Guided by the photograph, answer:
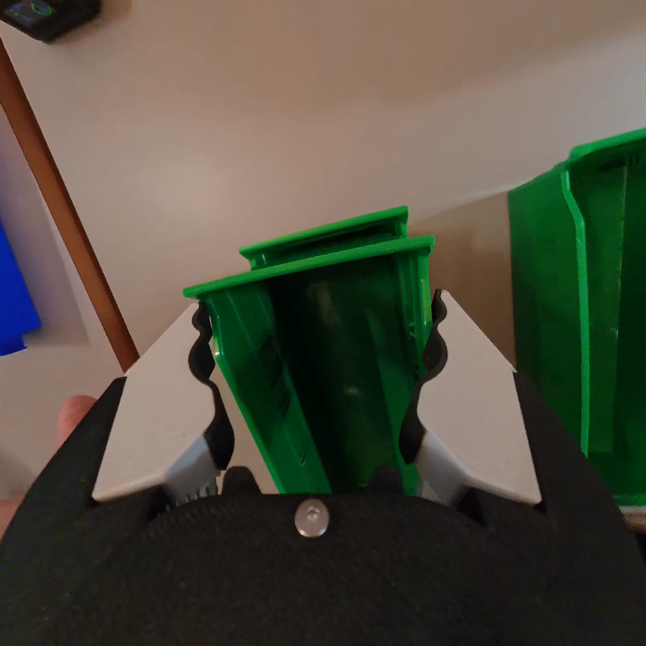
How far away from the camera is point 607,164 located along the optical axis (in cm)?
21.9

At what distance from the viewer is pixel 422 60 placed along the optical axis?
0.219m

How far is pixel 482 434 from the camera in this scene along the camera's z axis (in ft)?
0.228

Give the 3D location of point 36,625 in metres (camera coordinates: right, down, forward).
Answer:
(-0.042, 0.044, 0.041)

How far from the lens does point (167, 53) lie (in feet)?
0.793

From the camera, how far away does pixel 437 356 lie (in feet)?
0.322

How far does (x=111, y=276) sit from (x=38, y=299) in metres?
0.105

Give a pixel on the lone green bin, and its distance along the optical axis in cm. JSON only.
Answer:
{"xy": [586, 313], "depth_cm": 16.4}

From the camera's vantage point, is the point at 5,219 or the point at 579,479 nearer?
the point at 579,479

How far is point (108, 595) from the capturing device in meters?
0.041

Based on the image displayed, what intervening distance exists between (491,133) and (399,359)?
195 millimetres

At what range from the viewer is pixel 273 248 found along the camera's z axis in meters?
0.182

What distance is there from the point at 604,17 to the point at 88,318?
52.7 centimetres

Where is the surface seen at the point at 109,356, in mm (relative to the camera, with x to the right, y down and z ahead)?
(-261, 39, 344)

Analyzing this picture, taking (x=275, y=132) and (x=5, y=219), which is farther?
(x=5, y=219)

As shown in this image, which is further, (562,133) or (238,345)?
(562,133)

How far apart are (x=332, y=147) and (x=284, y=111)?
0.165 feet

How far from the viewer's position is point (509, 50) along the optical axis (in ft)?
0.689
